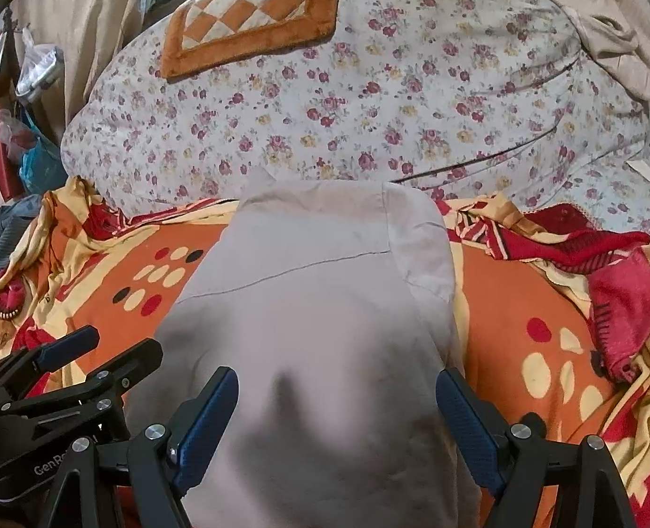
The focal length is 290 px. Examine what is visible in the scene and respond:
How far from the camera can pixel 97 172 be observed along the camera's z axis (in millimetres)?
593

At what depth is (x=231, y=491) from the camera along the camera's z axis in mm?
104

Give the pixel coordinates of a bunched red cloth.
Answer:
(622,299)

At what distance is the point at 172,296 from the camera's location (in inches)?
12.21

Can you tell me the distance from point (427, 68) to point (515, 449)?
55.0 cm

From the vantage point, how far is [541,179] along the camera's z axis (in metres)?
0.379

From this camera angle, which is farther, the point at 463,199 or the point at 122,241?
the point at 122,241

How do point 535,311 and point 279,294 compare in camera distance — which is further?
point 535,311

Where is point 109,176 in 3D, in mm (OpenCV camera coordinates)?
(-560, -245, 580)

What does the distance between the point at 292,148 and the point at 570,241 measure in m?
0.451

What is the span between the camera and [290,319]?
6.74 inches

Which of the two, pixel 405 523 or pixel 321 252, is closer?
pixel 405 523

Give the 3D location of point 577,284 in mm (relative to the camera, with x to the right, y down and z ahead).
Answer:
(294, 15, 243)

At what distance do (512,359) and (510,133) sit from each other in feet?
1.270

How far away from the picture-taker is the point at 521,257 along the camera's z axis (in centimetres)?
29.6

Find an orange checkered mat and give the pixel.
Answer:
(246,20)

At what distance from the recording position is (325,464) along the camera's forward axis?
110 mm

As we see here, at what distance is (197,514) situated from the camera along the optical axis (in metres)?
0.096

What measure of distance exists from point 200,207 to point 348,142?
0.299 meters
